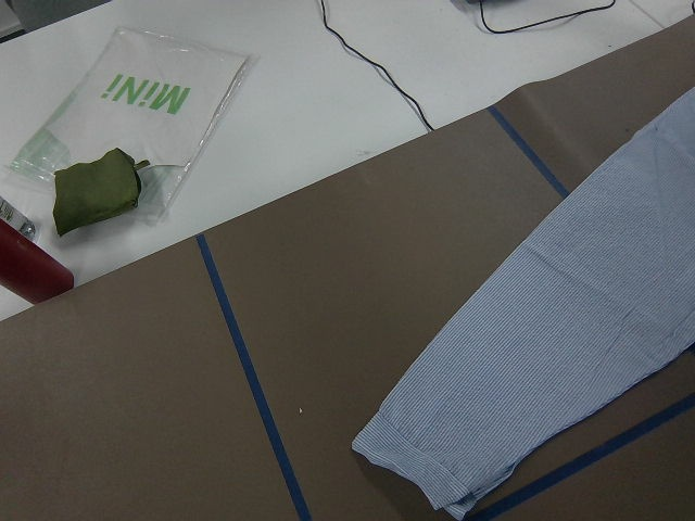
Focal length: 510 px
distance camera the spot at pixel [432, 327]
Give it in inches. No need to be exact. 21
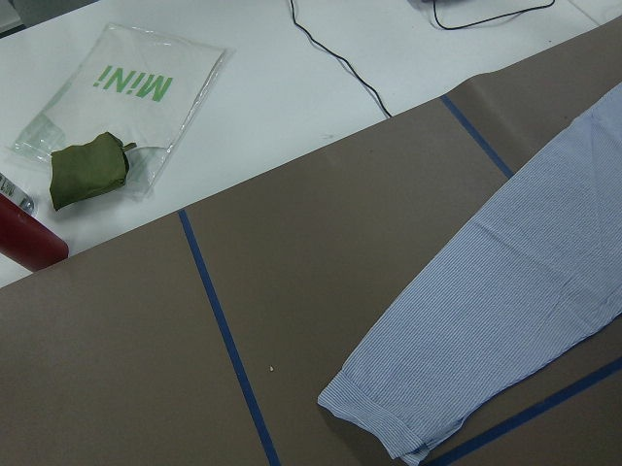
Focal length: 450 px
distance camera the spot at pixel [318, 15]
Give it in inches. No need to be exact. 36
